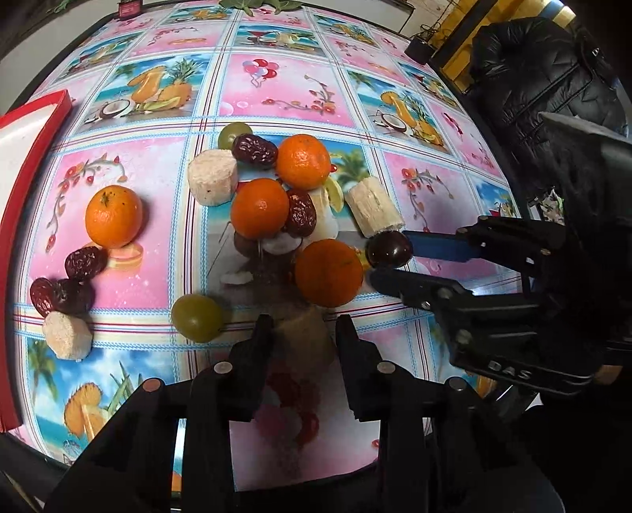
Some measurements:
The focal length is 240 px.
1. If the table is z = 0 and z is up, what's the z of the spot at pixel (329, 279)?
Approx. 2.7 cm
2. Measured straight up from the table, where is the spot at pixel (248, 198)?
Approx. 2.7 cm
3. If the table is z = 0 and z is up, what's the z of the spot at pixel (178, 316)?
Approx. 1.8 cm
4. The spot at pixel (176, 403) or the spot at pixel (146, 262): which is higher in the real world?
The spot at pixel (176, 403)
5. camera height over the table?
Approx. 13.3 cm
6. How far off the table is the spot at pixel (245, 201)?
Approx. 2.6 cm
